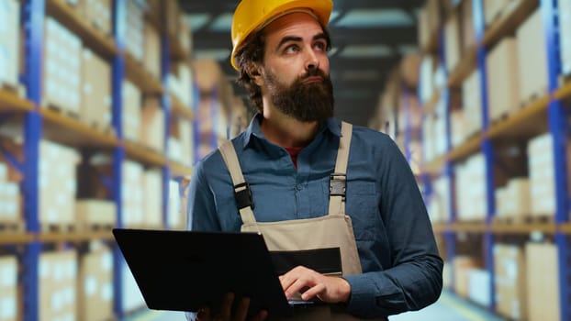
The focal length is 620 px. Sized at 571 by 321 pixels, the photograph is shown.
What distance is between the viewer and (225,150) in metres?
1.61

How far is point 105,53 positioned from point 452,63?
126 inches

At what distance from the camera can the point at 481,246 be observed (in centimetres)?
627

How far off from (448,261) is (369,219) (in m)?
5.77

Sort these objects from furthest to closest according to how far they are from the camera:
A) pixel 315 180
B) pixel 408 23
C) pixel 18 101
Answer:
pixel 408 23 > pixel 18 101 > pixel 315 180

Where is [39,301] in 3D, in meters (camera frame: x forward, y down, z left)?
(3.58, 0.81, 1.42)

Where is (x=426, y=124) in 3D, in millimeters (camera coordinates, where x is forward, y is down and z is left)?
(7387, -431, -1675)

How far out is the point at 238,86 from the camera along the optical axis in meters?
2.13

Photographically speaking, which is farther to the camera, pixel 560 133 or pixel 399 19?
pixel 399 19

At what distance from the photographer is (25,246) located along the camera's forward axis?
3.53m

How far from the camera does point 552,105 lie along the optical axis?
349cm

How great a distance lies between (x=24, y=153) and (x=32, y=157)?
0.43 ft

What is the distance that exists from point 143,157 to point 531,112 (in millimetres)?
3269

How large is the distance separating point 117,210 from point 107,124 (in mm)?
683

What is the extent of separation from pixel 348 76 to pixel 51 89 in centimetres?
179

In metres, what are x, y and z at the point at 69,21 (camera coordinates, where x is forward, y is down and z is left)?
(4.19, -0.94, 1.46)

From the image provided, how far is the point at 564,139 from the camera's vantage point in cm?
350

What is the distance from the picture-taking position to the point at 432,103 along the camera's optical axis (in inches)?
267

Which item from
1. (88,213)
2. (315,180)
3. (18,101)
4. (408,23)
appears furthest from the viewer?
(408,23)

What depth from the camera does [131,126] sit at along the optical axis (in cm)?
524

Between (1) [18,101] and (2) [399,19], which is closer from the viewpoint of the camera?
(1) [18,101]

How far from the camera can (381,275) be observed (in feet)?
4.69

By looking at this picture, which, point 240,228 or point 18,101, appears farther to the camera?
point 18,101
